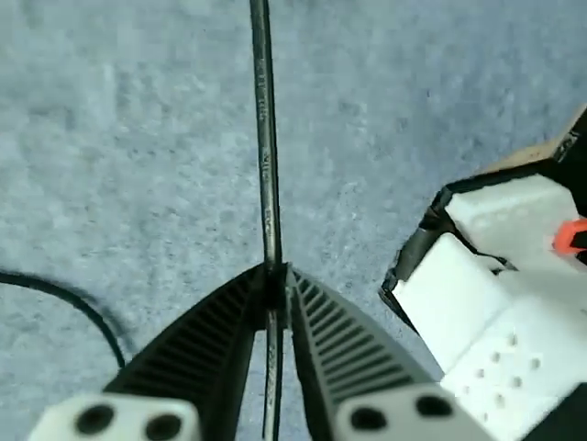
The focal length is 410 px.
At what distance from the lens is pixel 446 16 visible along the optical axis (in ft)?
0.51

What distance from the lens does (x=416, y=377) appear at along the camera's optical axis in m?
0.09

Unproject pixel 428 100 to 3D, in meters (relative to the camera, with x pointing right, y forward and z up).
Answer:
(0.055, 0.170, 0.049)

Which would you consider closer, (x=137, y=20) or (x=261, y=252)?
(x=137, y=20)

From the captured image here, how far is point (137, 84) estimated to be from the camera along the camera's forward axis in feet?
0.47

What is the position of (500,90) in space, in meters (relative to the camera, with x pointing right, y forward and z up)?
(0.087, 0.174, 0.055)

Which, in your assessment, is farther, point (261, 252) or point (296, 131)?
point (261, 252)

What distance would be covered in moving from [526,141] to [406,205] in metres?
0.06

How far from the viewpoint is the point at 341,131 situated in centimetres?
16.8

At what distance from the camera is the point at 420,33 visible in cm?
15.5

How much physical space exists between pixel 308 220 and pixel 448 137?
0.07 meters

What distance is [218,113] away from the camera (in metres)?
0.16

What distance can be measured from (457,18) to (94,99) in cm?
13.5

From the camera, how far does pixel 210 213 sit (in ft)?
0.58

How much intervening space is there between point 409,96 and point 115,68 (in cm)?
11.0

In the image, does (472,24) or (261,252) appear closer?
(472,24)

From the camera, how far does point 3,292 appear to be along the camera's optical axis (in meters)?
0.18
